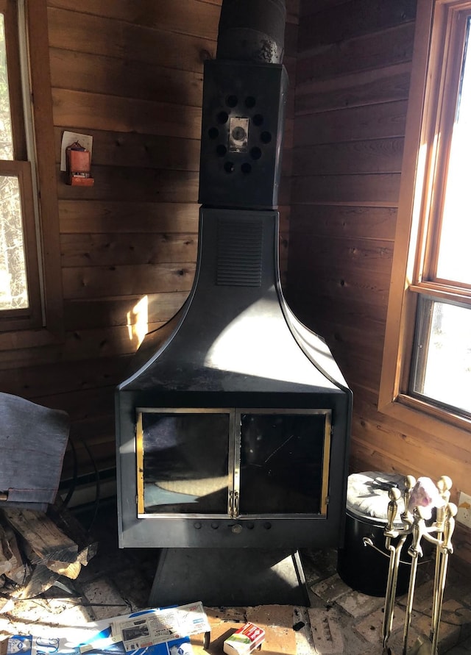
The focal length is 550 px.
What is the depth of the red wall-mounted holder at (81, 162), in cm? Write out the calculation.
Endpoints: (76, 142), (80, 186)
True size ≈ 15.8 cm
Size in pixels = √((80 - 76)² + (186 - 142)²) = 44 px
Depth = focal length · true size / size in pixels = 550 · 15.8 / 44 = 197.5 cm
